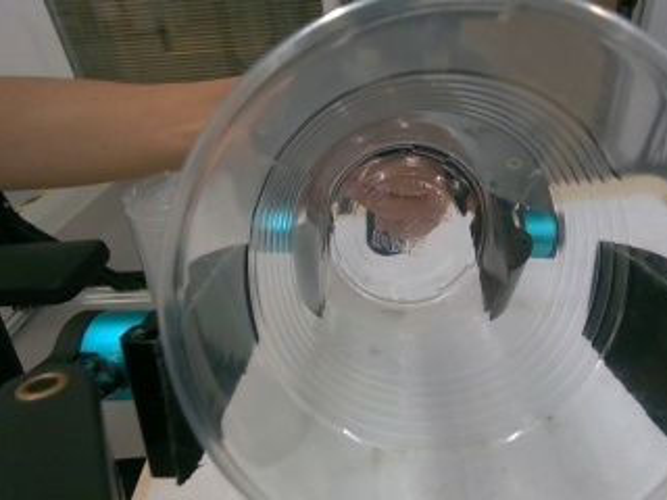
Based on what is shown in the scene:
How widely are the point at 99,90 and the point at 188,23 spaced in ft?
6.920

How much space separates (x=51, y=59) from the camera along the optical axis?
219.8cm

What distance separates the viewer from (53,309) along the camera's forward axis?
167.3cm

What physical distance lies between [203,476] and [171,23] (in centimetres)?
230.2

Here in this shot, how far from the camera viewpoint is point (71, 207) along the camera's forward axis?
8.021 ft

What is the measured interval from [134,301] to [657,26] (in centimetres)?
214.7

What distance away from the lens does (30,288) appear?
0.438 meters

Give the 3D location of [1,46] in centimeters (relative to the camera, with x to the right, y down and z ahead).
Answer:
(-144.9, -89.2, 211.0)

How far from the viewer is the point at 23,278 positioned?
450 millimetres

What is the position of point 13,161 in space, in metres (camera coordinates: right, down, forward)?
(-0.228, -0.063, 0.343)

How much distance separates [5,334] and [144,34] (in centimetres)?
205.0

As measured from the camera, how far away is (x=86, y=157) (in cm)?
33.6

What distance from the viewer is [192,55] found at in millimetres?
2230

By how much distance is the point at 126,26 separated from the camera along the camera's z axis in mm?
2149

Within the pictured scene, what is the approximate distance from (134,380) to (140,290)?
172.1 centimetres

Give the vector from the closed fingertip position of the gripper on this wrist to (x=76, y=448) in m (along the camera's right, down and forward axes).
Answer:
(-0.047, 0.016, -0.058)

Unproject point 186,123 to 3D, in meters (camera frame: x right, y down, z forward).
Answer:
(-0.099, -0.086, 0.317)

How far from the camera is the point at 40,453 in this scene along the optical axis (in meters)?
0.053
